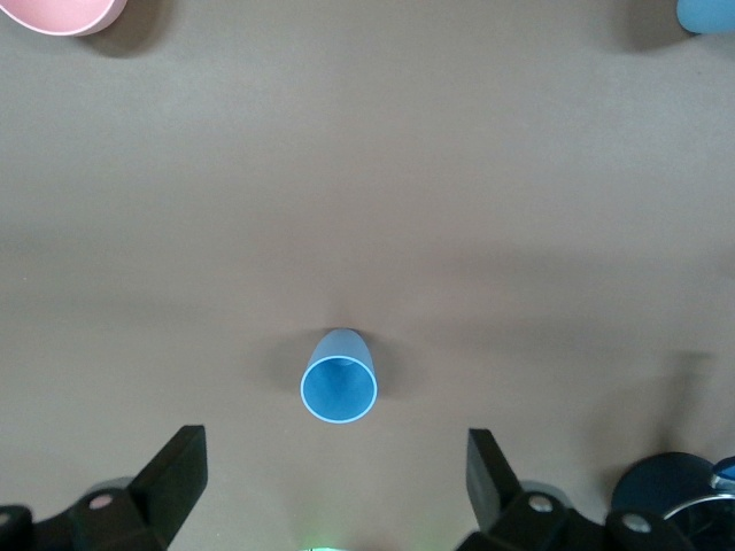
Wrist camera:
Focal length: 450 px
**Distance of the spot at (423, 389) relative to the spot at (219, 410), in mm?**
270 millimeters

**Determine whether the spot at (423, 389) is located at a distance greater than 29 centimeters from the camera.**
yes

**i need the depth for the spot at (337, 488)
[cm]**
62.3 centimeters

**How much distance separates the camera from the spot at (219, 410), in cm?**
58.8 centimeters

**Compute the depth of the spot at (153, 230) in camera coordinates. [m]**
0.519 meters

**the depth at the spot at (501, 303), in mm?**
541 millimeters

